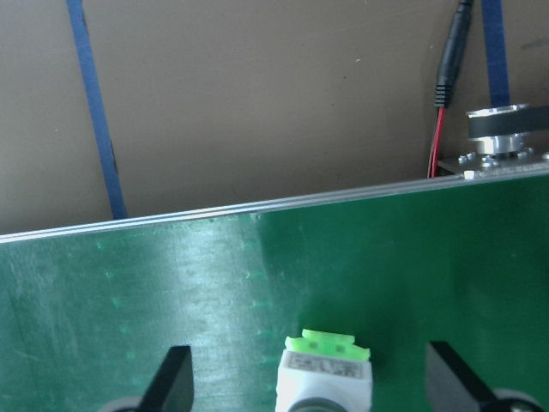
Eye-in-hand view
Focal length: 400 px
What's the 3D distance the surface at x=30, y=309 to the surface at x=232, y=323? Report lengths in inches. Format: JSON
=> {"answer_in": 4}
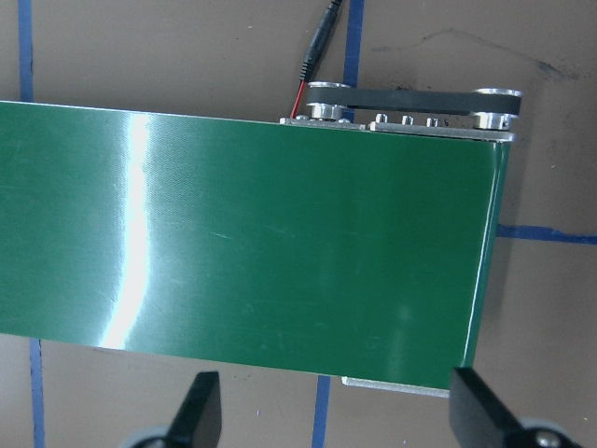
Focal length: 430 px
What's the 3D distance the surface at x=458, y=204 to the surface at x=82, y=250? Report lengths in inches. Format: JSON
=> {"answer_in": 9}
